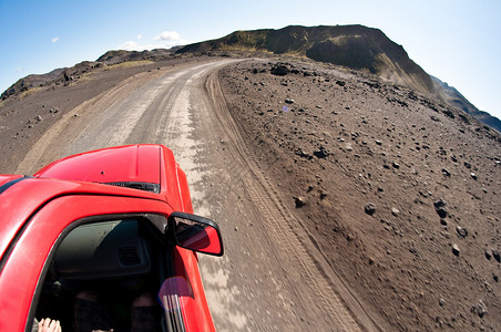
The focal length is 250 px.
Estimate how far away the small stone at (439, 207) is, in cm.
396.1
